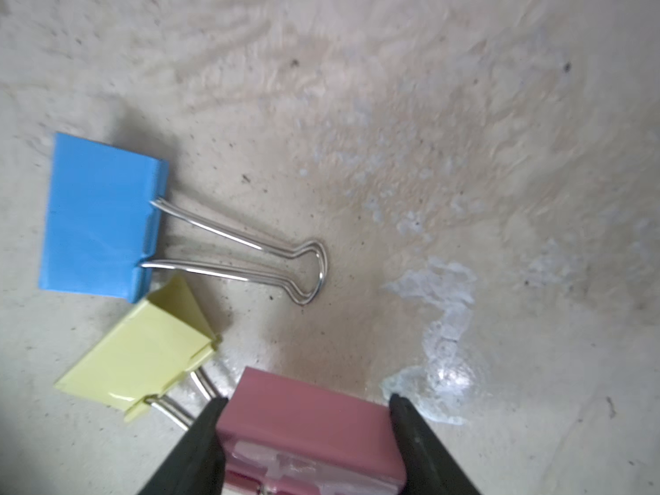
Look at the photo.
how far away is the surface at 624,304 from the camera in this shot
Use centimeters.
11.0
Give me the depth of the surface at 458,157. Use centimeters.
10.7
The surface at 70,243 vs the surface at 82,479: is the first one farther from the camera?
Nope
